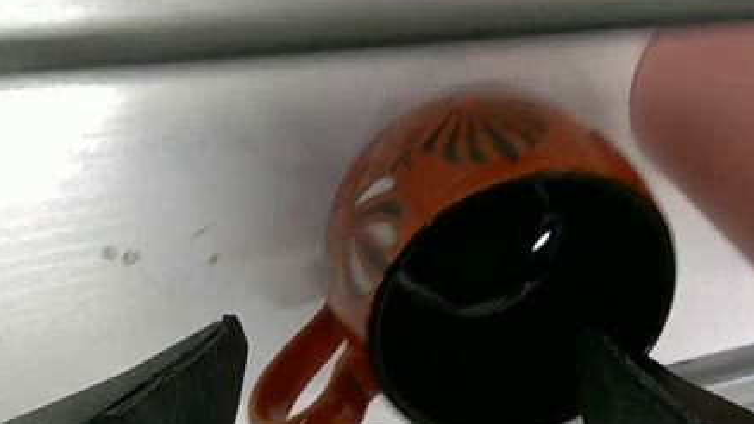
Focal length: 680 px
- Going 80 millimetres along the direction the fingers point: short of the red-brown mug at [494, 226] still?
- no
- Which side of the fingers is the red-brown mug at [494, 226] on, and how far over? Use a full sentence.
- The sideways correction needed to align the end effector with the red-brown mug at [494, 226] is 21 millimetres right.
